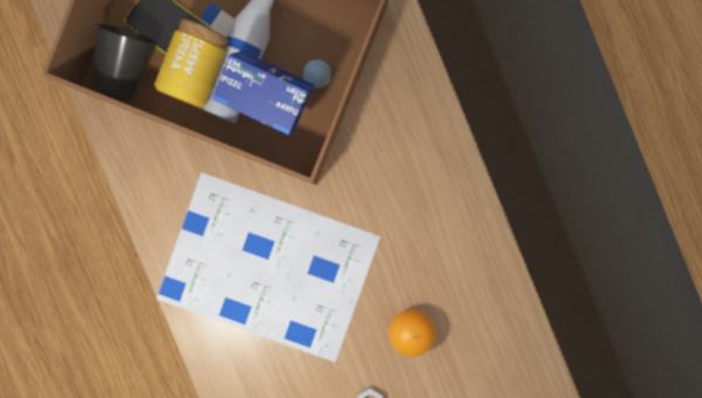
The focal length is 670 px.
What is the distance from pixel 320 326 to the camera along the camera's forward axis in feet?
3.43

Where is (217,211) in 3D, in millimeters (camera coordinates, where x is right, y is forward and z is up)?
(-208, 1047, -20)

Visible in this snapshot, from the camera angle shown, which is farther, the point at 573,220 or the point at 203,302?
the point at 573,220

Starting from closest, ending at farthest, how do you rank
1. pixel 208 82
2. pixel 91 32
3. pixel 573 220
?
pixel 208 82
pixel 91 32
pixel 573 220

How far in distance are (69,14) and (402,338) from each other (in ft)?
2.15

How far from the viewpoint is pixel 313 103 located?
1.05 meters

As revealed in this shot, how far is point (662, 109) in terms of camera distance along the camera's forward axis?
1681mm

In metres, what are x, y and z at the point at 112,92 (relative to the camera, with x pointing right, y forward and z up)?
(-0.349, 0.988, 0.155)

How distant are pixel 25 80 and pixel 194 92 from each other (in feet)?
3.13

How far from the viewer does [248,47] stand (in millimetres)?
990

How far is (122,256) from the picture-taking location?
1670 millimetres

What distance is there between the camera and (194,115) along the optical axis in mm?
1046

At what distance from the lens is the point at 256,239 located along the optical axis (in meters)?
1.05

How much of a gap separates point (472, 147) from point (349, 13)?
28.2 cm

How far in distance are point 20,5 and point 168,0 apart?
2.793ft

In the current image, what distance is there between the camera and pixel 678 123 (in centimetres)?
168.1
